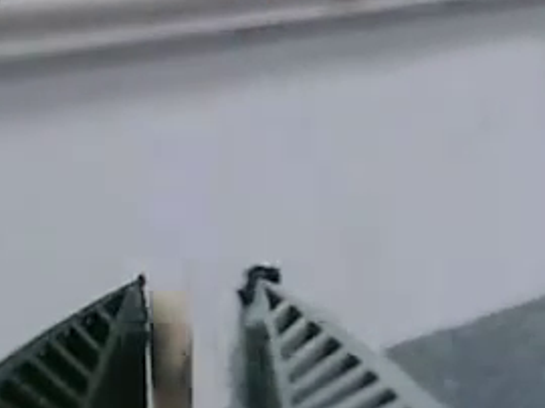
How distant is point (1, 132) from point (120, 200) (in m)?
0.076

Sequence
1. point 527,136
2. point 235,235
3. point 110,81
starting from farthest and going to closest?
point 527,136 → point 235,235 → point 110,81

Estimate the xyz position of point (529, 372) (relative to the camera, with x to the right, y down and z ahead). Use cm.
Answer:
(16.2, 10.6, 60.6)

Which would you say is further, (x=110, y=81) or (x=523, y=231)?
(x=523, y=231)

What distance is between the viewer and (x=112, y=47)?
1.388 feet

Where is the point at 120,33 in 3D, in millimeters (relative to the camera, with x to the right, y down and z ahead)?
(-69, -77, 404)

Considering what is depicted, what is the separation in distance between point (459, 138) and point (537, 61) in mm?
76

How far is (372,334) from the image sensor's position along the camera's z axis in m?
0.606

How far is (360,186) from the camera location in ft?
1.821

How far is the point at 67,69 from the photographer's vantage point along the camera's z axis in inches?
16.39

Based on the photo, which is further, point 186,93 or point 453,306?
point 453,306

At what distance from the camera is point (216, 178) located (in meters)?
0.491

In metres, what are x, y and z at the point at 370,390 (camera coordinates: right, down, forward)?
(0.011, 0.021, 0.104)

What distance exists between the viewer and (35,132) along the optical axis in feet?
1.373

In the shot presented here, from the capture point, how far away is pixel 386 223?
57.9 centimetres

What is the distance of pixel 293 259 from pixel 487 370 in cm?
15.8

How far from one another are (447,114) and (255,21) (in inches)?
7.01

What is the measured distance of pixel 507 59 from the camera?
590 millimetres

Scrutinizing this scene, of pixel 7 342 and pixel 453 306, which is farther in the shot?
pixel 453 306

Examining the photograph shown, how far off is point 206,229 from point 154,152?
6.0 cm

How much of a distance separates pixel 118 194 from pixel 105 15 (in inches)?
4.00

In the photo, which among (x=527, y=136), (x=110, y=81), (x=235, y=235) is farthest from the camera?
(x=527, y=136)

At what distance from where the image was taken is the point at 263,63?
482mm
